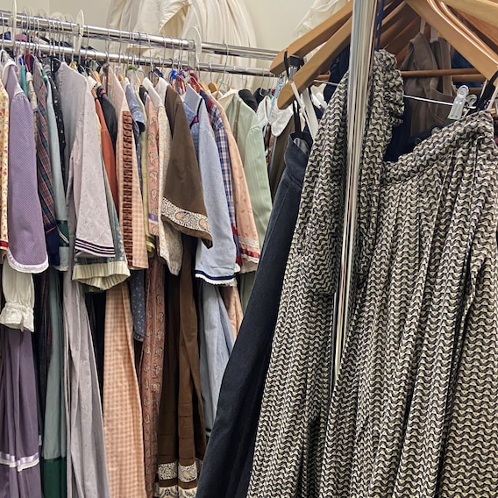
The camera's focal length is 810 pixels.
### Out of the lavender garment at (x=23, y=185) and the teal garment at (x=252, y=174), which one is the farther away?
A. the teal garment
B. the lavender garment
A

